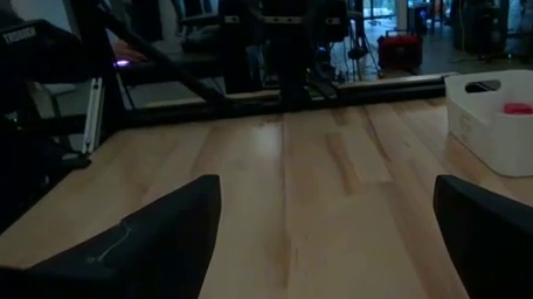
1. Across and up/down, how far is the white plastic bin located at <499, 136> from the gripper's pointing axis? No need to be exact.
It's 23 cm to the right and 11 cm down.
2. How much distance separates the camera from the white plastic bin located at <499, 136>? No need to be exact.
44 cm or so.
